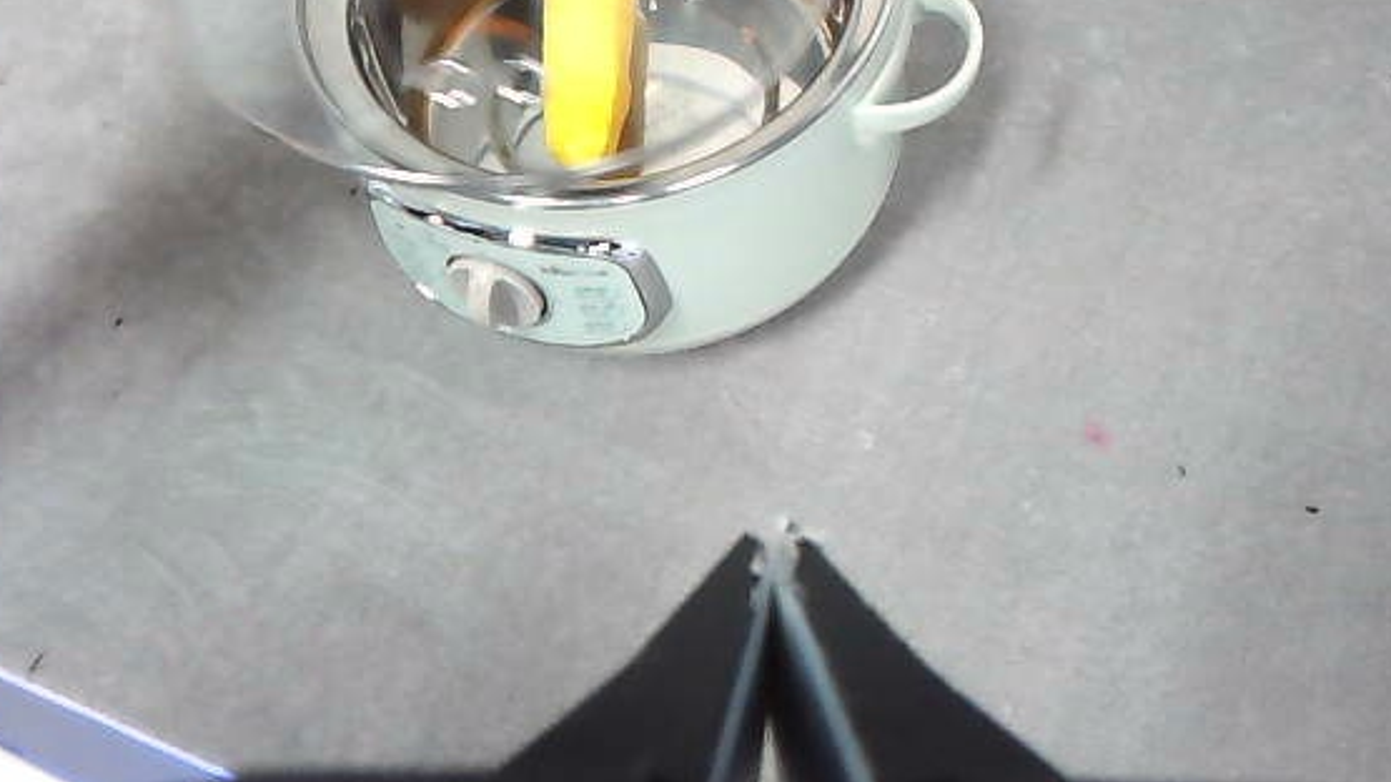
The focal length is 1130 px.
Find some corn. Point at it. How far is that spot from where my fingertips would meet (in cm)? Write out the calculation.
Where the fingertips would meet: pixel (793, 613), depth ~ 12.3 cm
Corn: pixel (592, 38), depth ~ 47.3 cm
Forward = object depth - fingertip depth = 47.3 - 12.3 = 35.0 cm
Right of the fingertips ~ -8.1 cm
Down from the fingertips ~ -15.7 cm
Total distance = sqrt(forward**2 + right**2 + down**2) = sqrt(35.0**2 + (-8.1)**2 + (-15.7)**2) = 39.2 cm
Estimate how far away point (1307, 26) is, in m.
0.575
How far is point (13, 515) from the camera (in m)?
0.493
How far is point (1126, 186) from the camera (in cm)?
54.0
